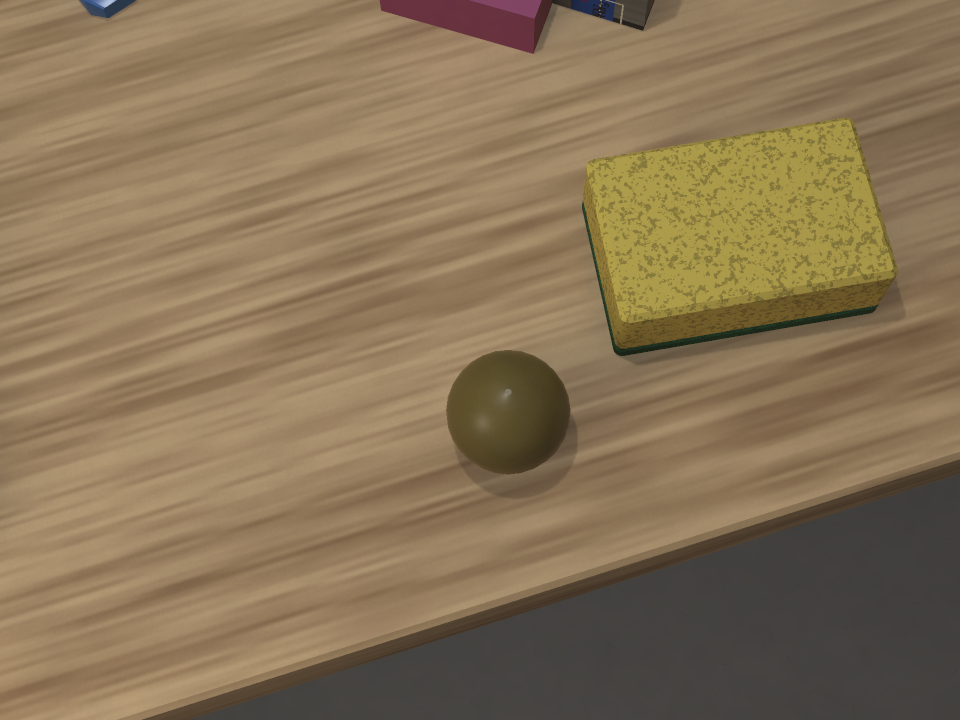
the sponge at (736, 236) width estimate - 66 millimeters
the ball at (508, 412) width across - 39 millimeters
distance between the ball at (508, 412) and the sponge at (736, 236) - 97 millimeters
